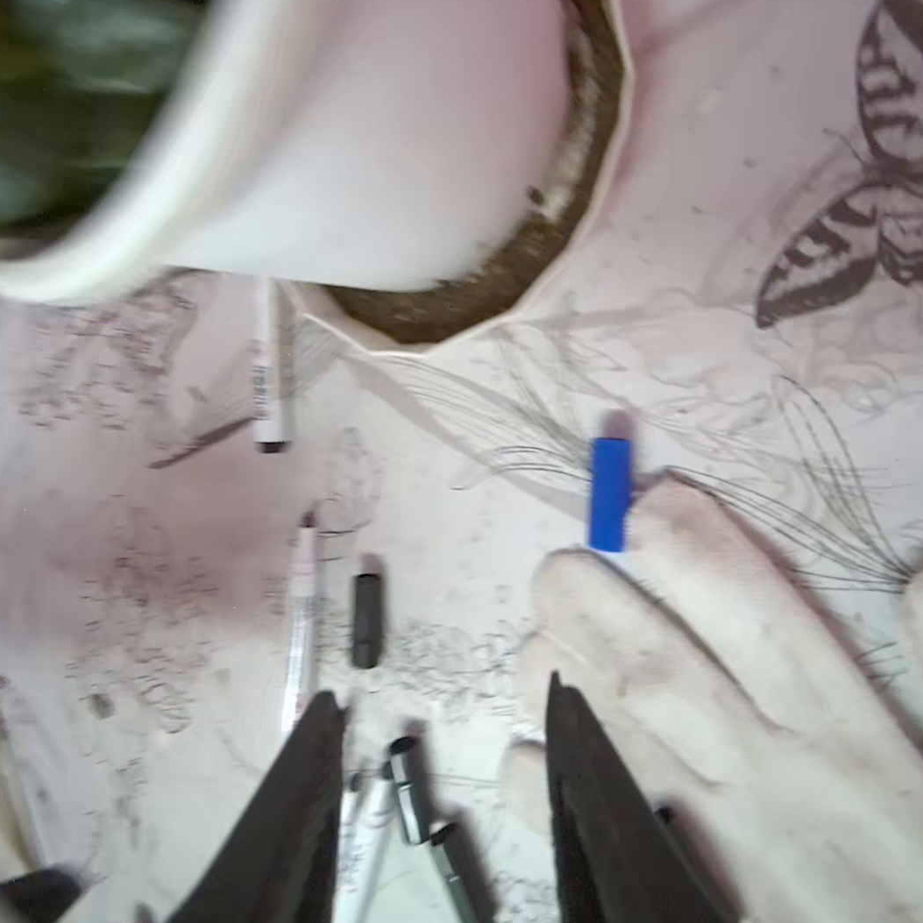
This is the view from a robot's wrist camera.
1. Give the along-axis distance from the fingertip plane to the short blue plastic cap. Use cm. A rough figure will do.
10
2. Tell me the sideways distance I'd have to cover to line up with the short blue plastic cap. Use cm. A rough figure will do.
right by 6
